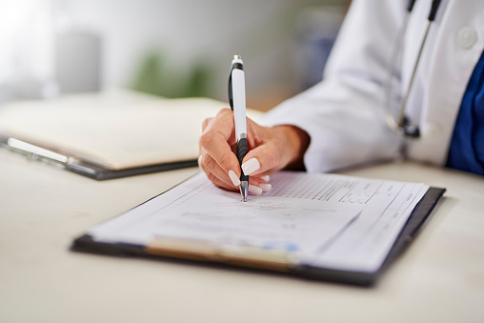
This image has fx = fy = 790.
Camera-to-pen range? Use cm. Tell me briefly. Around 78.4 cm.
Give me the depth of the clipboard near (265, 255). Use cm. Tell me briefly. Roughly 60.4 cm from the viewpoint.
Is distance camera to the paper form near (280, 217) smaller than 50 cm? No.
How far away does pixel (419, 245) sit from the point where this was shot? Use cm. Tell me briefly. That's 66.5 cm.
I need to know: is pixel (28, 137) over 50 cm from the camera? Yes.
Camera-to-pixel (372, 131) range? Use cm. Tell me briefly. Roughly 98.3 cm from the viewpoint.
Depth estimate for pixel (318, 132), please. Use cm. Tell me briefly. About 93.6 cm.
